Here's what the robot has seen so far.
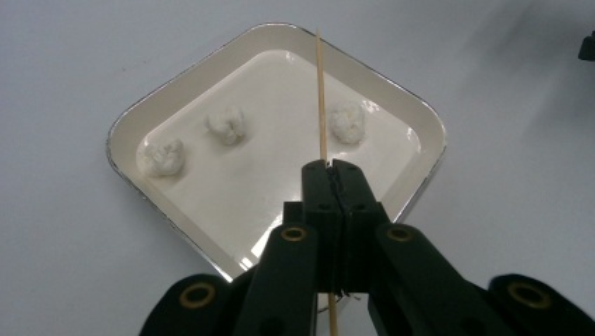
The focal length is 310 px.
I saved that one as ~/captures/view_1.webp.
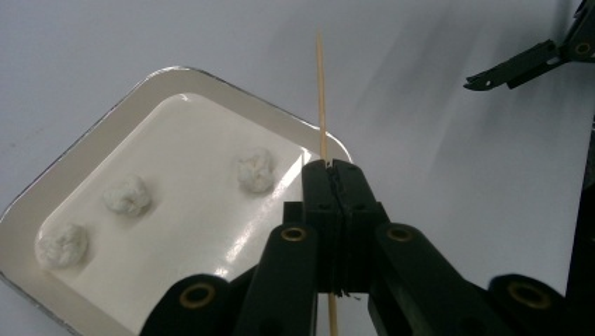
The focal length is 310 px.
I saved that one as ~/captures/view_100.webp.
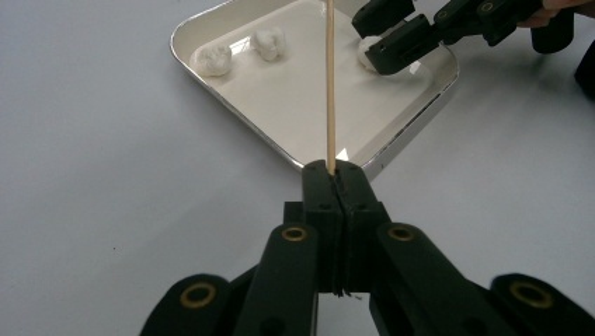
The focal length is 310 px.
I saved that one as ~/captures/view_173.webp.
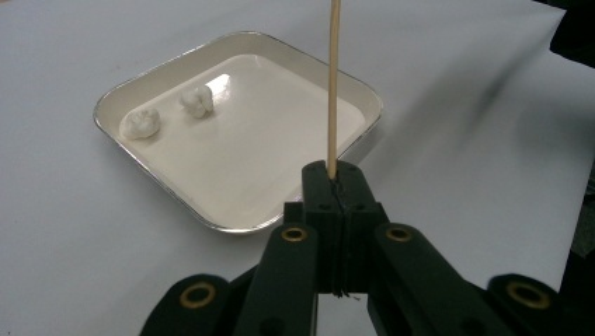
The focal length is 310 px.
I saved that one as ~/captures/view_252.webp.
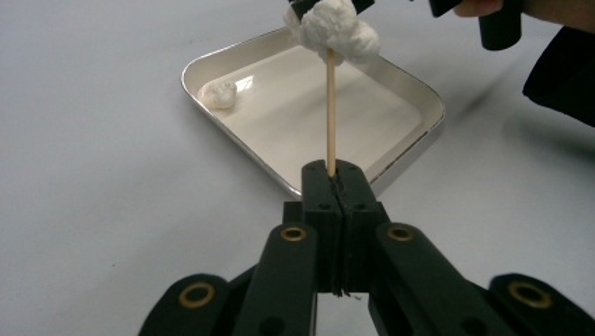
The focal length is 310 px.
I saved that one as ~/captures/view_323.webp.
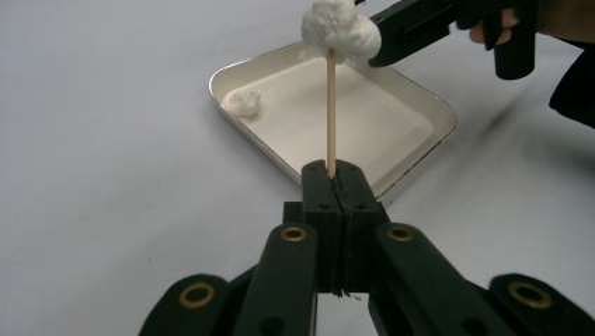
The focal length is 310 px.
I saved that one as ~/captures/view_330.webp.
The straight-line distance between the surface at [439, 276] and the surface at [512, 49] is 24 centimeters.
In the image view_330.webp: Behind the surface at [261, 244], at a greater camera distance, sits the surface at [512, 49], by 6 centimeters.
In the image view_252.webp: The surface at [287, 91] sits 24 centimeters from the camera.
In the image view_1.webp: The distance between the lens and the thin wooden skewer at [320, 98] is 20 centimeters.
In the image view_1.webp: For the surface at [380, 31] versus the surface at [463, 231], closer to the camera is the surface at [463, 231].
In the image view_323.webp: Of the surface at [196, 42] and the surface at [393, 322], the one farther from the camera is the surface at [196, 42].
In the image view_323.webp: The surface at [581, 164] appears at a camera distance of 23 centimeters.
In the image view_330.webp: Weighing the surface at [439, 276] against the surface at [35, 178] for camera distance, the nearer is the surface at [439, 276].
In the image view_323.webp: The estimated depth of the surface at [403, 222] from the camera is 18 centimeters.
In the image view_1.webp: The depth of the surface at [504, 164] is 19 centimeters.
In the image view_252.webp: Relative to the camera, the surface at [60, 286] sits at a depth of 14 centimeters.
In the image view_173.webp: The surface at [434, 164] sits 18 centimeters from the camera.
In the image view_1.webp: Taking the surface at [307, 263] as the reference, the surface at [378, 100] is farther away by 14 centimeters.
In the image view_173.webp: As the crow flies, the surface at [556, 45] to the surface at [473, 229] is 16 centimeters.
